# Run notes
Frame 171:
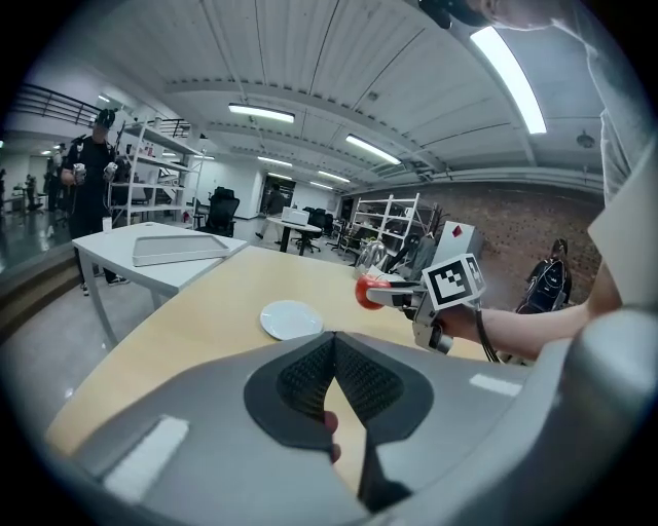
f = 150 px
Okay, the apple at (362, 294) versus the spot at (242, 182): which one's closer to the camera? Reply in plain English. the apple at (362, 294)
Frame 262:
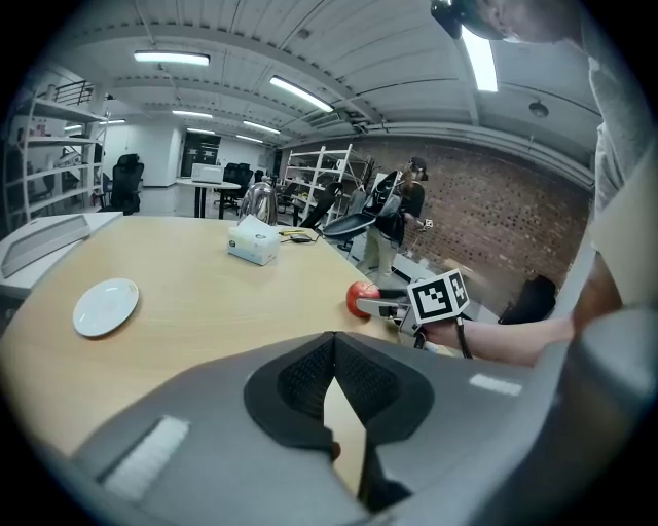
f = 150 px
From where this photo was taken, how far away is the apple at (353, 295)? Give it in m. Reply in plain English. It's 0.34 metres away.
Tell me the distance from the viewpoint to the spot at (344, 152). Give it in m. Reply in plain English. 2.64 metres, roughly.
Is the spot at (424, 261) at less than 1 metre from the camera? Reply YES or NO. NO.
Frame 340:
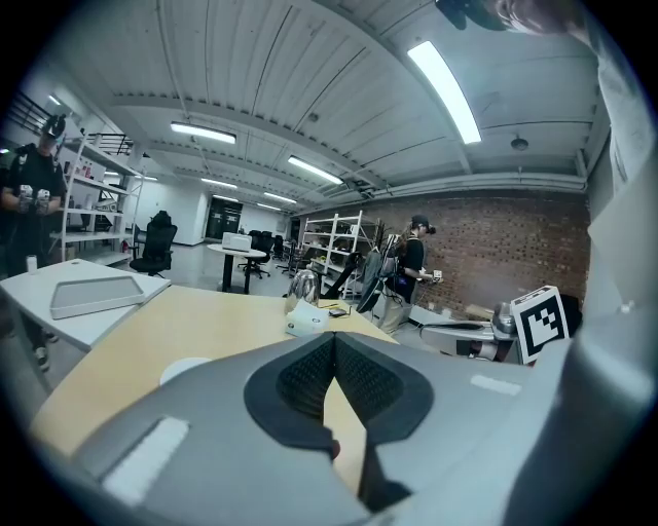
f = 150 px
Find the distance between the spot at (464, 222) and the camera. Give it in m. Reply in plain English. Depth: 2.04 metres.
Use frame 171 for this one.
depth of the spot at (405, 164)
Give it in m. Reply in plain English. Estimated at 3.09 metres.
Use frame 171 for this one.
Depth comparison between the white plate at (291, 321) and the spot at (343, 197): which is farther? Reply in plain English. The spot at (343, 197) is the more distant one.
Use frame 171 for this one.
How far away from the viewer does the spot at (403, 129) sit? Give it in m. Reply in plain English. Looks like 2.07 metres.
